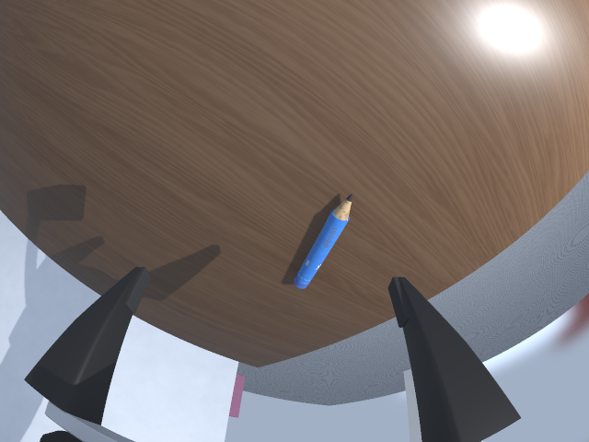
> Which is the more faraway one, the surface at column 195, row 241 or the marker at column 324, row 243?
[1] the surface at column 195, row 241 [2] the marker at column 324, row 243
1
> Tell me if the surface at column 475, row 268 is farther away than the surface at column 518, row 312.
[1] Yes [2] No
2
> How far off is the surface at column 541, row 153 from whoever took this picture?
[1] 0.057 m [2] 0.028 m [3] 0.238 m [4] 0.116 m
4
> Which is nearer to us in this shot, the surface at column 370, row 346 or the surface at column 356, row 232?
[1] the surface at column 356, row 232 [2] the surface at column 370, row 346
1
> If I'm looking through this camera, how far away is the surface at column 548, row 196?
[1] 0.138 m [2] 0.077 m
1
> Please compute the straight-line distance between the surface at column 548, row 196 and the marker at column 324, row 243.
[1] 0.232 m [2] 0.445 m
1
